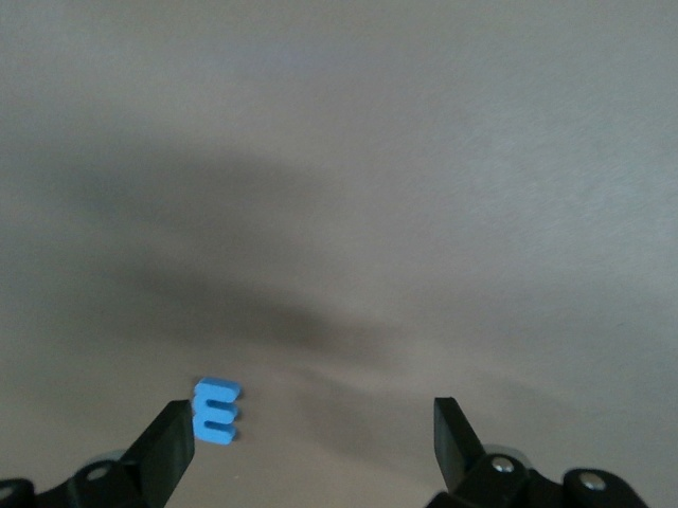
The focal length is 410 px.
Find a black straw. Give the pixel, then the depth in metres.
Not visible.

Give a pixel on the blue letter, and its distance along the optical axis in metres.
(213,410), 0.23 m

